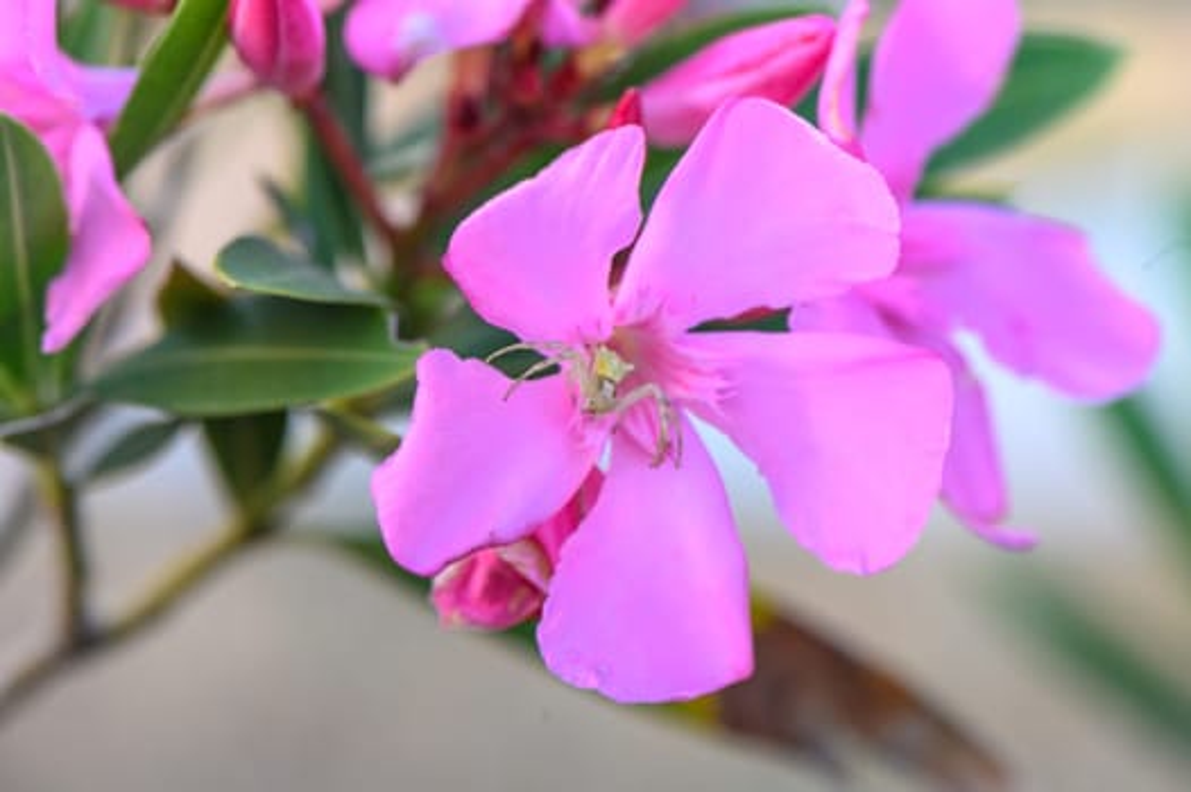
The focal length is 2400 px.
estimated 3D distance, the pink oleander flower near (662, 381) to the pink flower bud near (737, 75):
3 centimetres
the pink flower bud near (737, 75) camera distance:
21 centimetres
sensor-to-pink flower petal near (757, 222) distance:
19 centimetres
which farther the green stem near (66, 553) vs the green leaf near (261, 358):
the green stem
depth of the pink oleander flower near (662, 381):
20 centimetres
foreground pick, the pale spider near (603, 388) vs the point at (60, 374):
the pale spider near (603, 388)
